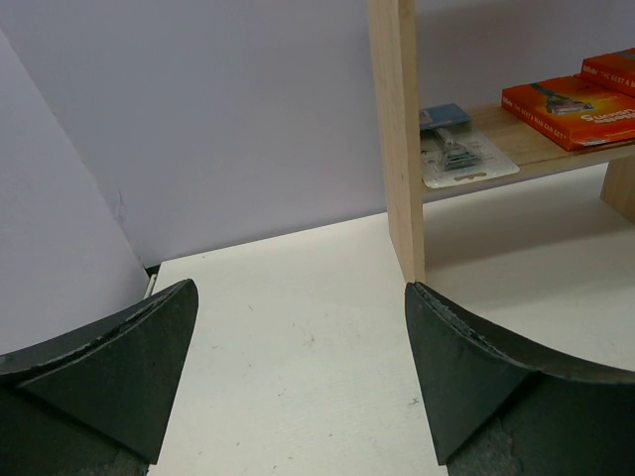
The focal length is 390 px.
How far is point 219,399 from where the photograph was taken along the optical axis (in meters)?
0.52

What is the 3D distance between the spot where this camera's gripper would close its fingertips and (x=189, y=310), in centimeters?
4.2

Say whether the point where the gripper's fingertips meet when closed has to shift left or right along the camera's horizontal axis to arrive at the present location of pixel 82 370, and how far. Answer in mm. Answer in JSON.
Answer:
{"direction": "left", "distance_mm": 41}

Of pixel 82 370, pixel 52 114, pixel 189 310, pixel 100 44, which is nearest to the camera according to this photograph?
pixel 82 370

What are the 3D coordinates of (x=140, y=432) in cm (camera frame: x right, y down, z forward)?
(-4.6, 5.0, 10.2)

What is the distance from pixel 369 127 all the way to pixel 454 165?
262 mm

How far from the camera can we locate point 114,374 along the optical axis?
89 mm

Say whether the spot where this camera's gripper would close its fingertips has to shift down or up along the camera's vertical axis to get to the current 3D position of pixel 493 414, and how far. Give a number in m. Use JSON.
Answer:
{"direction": "down", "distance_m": 0.017}

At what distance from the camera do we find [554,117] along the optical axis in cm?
46.1

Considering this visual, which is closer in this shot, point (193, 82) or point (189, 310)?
point (189, 310)

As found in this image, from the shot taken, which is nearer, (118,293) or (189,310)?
(189,310)

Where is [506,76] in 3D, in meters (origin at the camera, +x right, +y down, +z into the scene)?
(0.320, -0.278, 0.648)

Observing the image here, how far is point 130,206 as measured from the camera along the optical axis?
72.4 cm

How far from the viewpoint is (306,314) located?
61.0 cm

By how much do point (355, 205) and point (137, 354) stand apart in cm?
69.5

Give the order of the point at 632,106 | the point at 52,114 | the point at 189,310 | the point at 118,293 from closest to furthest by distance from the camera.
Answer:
1. the point at 189,310
2. the point at 632,106
3. the point at 52,114
4. the point at 118,293

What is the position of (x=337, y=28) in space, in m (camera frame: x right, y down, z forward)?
(0.034, -0.325, 0.587)

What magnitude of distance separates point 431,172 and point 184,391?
43.8cm

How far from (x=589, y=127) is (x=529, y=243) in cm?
25.2

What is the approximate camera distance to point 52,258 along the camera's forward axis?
543 mm

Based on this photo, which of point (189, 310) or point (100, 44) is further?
point (100, 44)

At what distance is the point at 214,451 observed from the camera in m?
0.46

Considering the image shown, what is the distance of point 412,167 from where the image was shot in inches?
16.97

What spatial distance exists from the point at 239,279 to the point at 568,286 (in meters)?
0.52

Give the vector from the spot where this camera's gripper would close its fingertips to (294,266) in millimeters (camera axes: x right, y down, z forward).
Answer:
(-34, 26, 560)

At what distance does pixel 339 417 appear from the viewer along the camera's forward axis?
46.6cm

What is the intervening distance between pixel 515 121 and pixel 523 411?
0.55m
